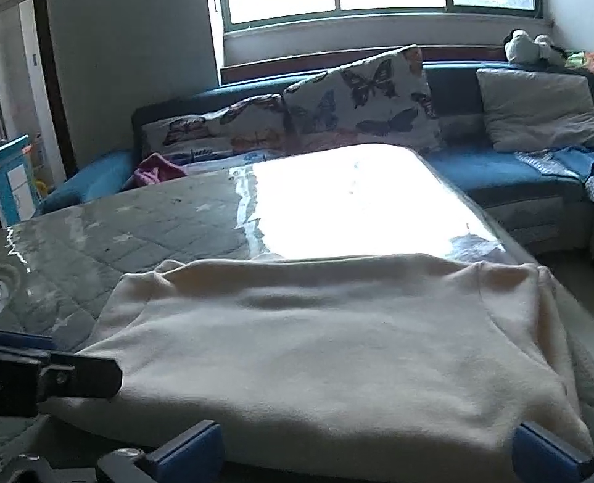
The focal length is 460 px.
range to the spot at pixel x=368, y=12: 254.6 cm
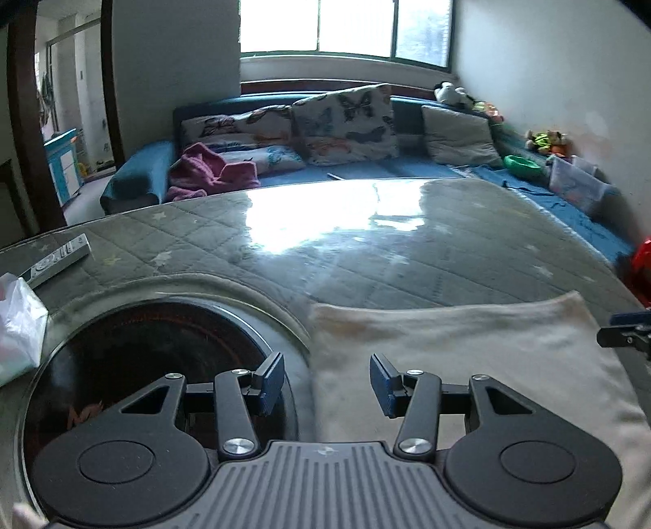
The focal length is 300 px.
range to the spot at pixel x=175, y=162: 118.4 cm
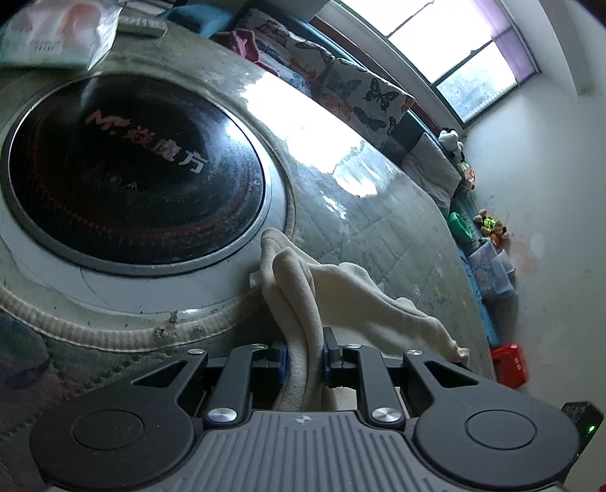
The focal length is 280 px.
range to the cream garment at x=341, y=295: 19.6 cm
